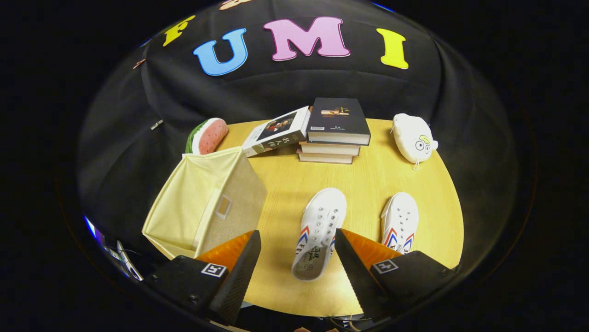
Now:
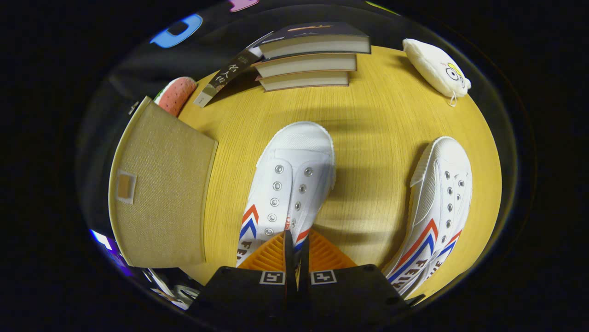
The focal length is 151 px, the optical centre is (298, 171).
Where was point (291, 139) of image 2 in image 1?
[326, 196]
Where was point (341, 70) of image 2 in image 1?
[349, 155]
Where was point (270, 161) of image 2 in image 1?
[315, 205]
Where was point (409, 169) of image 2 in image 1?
[381, 210]
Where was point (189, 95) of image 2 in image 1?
[223, 138]
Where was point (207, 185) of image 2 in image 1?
[259, 216]
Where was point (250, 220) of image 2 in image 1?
[305, 233]
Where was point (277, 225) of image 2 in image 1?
[320, 234]
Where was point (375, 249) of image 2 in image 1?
hidden
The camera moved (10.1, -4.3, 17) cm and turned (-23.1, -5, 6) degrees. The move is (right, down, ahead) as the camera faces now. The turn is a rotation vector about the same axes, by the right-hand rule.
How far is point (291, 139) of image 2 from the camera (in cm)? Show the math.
Match in image 1: (326, 196)
Lens distortion: small
With the camera's turn undone = (326, 196) rotated by (23.1, 5, -6) degrees = (340, 130)
Parallax in x = 340 - 291 = 49 px
Pixels from centre = 340 - 298 = 42 px
Depth = (focal length * move right - pixels from centre * move ahead) / parallax = (151 * 10.1 - 42 * 17) / 49 = (1525.1 - 714) / 49 = 811.1 / 49 = 16.6 cm
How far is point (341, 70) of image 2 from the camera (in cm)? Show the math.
Match in image 1: (349, 155)
Lens distortion: too large to triangulate
Estimated depth: about 18.1 cm
